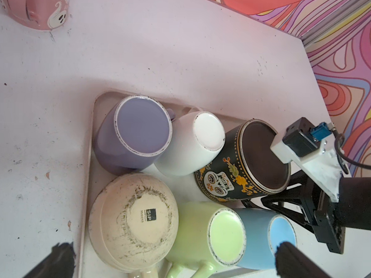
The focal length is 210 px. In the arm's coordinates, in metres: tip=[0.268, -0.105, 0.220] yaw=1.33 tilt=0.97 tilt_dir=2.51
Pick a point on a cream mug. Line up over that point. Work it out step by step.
Cream mug: pixel (133, 222)
Going straight down, the gripper lands at: (106, 245)
Error right in the image ≈ 0.021 m
Error up in the image ≈ 0.019 m
Image right, in the arm's axes = (cos(yaw), sin(yaw)) = (cos(1.33), sin(1.33)) = (0.238, 0.971)
Image up, in the arm's axes = (-sin(yaw), cos(yaw)) = (-0.971, 0.238)
Move = error right × image right + error up × image up = 0.021 × (0.238, 0.971) + 0.019 × (-0.971, 0.238) = (-0.013, 0.025) m
New position = tip + move = (0.268, -0.105) + (-0.013, 0.025) = (0.255, -0.080) m
Distance to move = √((-0.013)² + 0.025²) = 0.028 m
Lined up to begin with (within 0.02 m)? 0.028 ≥ 0.02, so no
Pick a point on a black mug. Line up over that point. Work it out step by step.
Black mug: pixel (230, 176)
Going straight down, the gripper lands at: (106, 245)
Error right in the image ≈ 0.158 m
Error up in the image ≈ 0.076 m
Image right, in the arm's axes = (cos(yaw), sin(yaw)) = (cos(1.33), sin(1.33)) = (0.238, 0.971)
Image up, in the arm's axes = (-sin(yaw), cos(yaw)) = (-0.971, 0.238)
Move = error right × image right + error up × image up = 0.158 × (0.238, 0.971) + 0.076 × (-0.971, 0.238) = (-0.036, 0.172) m
New position = tip + move = (0.268, -0.105) + (-0.036, 0.172) = (0.232, 0.067) m
Distance to move = √((-0.036)² + 0.172²) = 0.176 m
Lined up to begin with (within 0.02 m)? 0.176 ≥ 0.02, so no
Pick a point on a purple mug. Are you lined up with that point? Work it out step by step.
Purple mug: pixel (133, 130)
Going straight down, the gripper lands at: (106, 245)
Error right in the image ≈ 0.015 m
Error up in the image ≈ 0.110 m
Image right, in the arm's axes = (cos(yaw), sin(yaw)) = (cos(1.33), sin(1.33)) = (0.238, 0.971)
Image up, in the arm's axes = (-sin(yaw), cos(yaw)) = (-0.971, 0.238)
Move = error right × image right + error up × image up = 0.015 × (0.238, 0.971) + 0.110 × (-0.971, 0.238) = (-0.103, 0.041) m
New position = tip + move = (0.268, -0.105) + (-0.103, 0.041) = (0.165, -0.064) m
Distance to move = √((-0.103)² + 0.041²) = 0.111 m
Lined up (within 0.02 m)? 0.111 ≥ 0.02, so no
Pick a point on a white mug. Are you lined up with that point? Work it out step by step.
White mug: pixel (198, 144)
Going straight down, the gripper lands at: (106, 245)
Error right in the image ≈ 0.094 m
Error up in the image ≈ 0.102 m
Image right, in the arm's axes = (cos(yaw), sin(yaw)) = (cos(1.33), sin(1.33)) = (0.238, 0.971)
Image up, in the arm's axes = (-sin(yaw), cos(yaw)) = (-0.971, 0.238)
Move = error right × image right + error up × image up = 0.094 × (0.238, 0.971) + 0.102 × (-0.971, 0.238) = (-0.077, 0.116) m
New position = tip + move = (0.268, -0.105) + (-0.077, 0.116) = (0.191, 0.011) m
Distance to move = √((-0.077)² + 0.116²) = 0.139 m
Lined up (within 0.02 m)? 0.139 ≥ 0.02, so no
